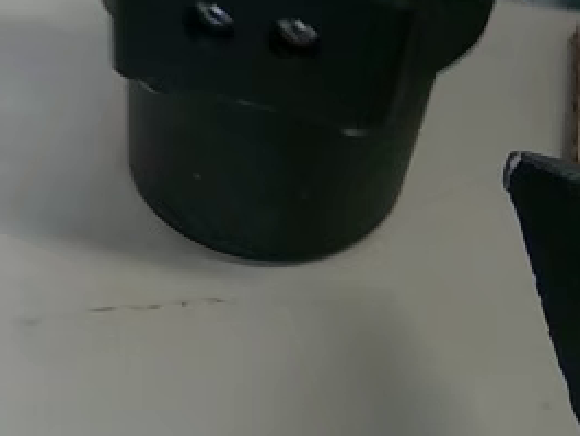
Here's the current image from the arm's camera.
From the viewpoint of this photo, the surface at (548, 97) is 6.7 inches away.
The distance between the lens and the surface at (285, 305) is 5.1 inches.
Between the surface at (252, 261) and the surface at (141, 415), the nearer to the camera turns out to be the surface at (141, 415).
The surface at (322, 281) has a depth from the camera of 5.2 inches.
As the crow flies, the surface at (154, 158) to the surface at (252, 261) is 0.9 inches.
